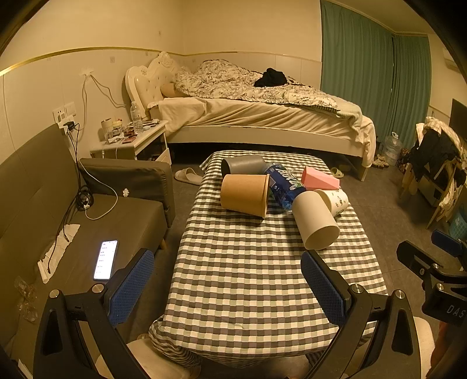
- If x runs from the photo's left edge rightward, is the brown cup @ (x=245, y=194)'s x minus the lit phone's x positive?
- yes
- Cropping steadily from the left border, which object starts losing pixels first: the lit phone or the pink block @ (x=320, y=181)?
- the lit phone
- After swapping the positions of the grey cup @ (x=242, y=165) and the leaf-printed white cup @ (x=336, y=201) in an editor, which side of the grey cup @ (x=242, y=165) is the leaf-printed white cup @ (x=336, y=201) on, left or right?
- left
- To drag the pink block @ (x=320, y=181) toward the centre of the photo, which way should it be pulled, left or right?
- left
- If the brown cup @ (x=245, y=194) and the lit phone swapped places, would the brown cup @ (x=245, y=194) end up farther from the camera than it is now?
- yes
